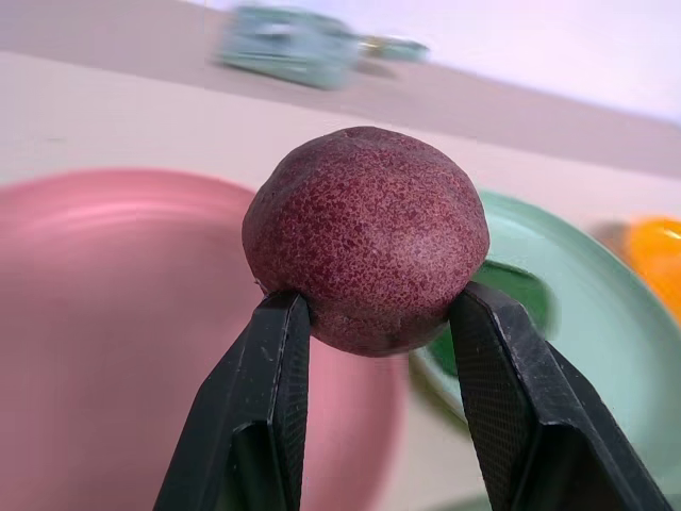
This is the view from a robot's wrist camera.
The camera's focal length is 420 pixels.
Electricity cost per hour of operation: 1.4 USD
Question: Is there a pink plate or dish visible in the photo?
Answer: Yes, there is.

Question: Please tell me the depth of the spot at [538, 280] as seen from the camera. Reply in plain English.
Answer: It's 20.1 centimetres away.

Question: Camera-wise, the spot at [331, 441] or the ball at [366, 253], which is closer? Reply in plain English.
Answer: I'd say the ball at [366, 253].

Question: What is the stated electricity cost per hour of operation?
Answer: 1.4 USD

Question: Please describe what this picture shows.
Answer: A black two-fingered gripper holds a round, speckled dark red object above a pale surface, with a pink dish, a light green dish, an orange object and a blurry teal object behind it.

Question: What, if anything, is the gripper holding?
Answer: A round, speckled dark red object

